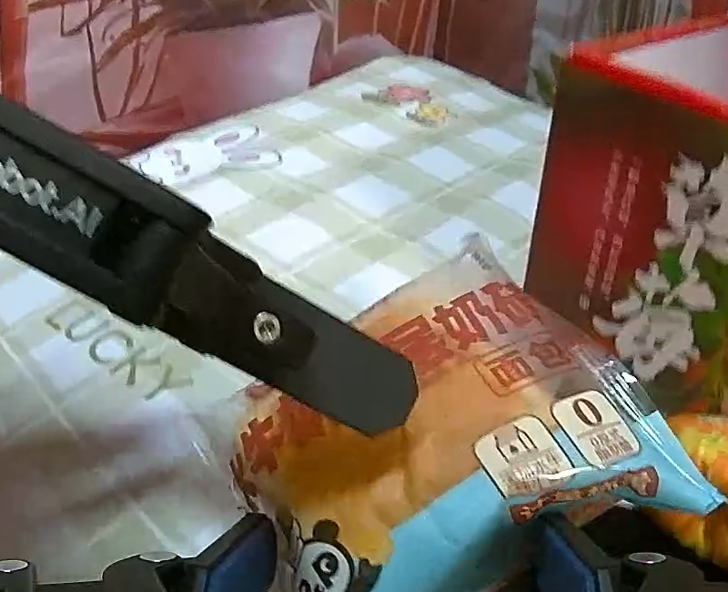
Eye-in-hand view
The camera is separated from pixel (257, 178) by 0.406 metres.
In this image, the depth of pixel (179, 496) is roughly 0.221 metres.
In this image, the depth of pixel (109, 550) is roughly 0.202 metres.
